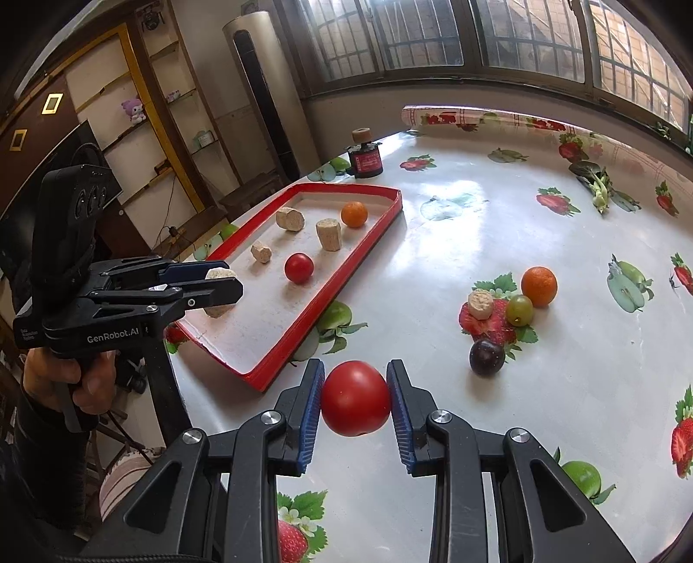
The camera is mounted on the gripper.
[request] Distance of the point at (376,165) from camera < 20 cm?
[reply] No.
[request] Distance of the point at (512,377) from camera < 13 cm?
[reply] No.
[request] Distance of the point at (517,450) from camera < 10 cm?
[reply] Yes.
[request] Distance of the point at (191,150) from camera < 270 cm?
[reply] Yes.
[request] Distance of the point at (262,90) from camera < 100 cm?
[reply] No.
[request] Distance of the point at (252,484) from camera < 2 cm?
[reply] No.
